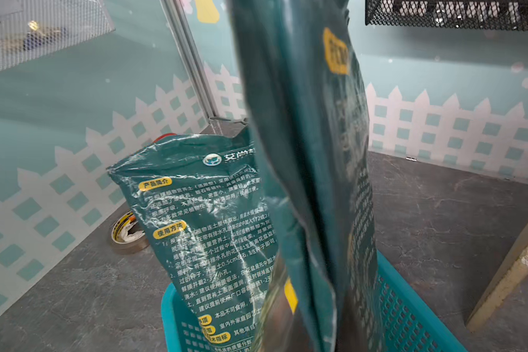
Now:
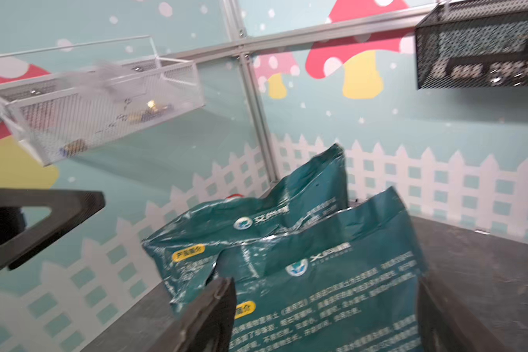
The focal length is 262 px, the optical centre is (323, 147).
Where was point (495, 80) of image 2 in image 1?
[439, 20]
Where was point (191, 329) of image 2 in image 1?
on the gripper
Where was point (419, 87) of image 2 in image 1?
[367, 22]
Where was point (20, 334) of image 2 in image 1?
out of view
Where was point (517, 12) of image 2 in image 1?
out of view
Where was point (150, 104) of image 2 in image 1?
[33, 25]
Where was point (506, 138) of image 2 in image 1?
[439, 75]
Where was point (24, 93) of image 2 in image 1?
out of view
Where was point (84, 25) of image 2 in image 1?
out of view
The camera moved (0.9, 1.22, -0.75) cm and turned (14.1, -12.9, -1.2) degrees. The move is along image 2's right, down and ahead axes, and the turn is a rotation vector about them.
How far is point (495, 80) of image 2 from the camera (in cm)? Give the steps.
In image 1: (439, 20)
Lens distortion: small, but non-square pixels can throw off triangulation
Depth ≈ 33.8 cm
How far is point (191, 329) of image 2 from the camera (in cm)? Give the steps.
In image 1: it moves with the camera, so can't triangulate
Depth ≈ 6.8 cm
